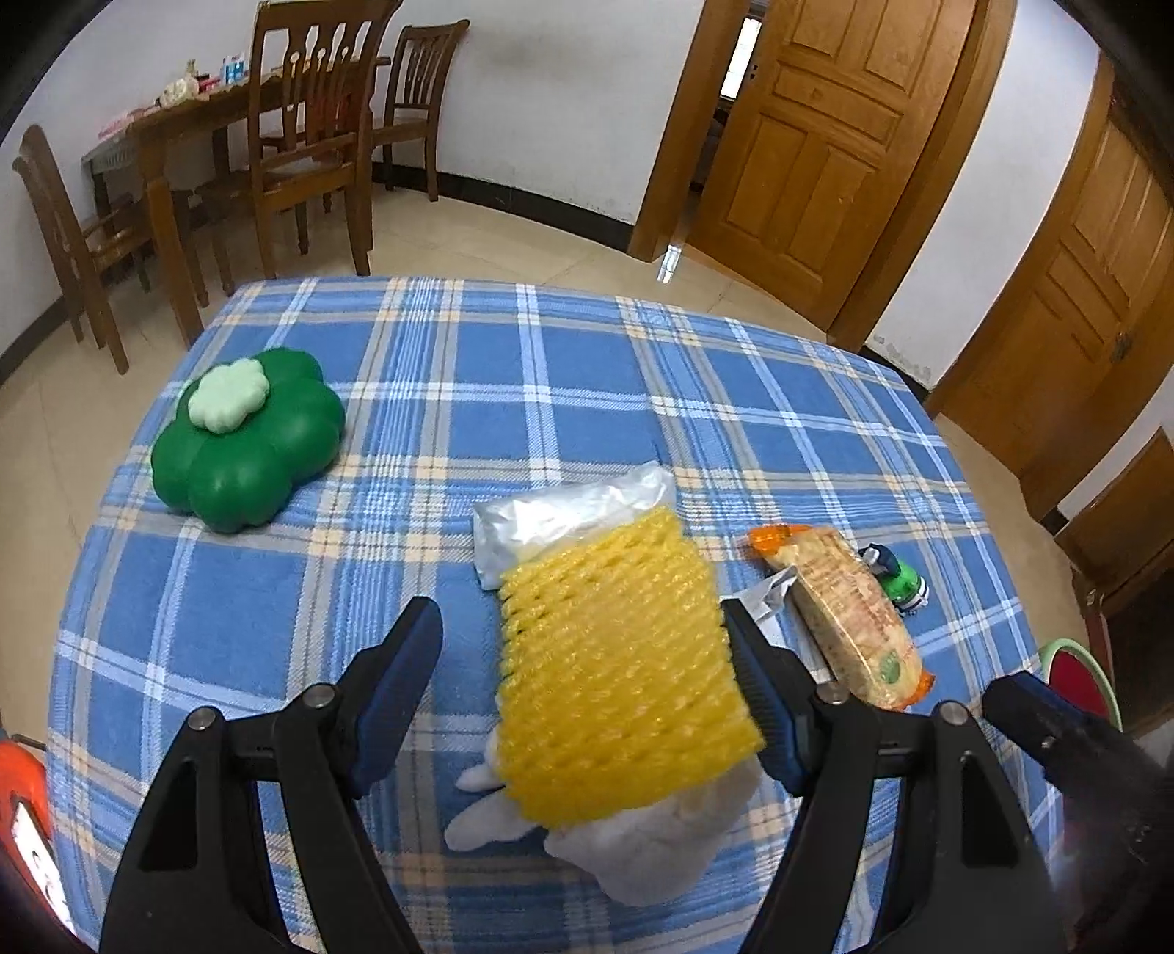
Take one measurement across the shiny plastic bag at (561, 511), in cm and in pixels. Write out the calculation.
Physical span ≈ 7.2 cm
Edge pixels: (474, 552), (661, 466)
Span in pixels = √((661 - 474)² + (552 - 466)²) = 206 px
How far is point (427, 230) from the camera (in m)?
1.491
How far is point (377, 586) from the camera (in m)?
0.143
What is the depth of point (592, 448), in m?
0.201
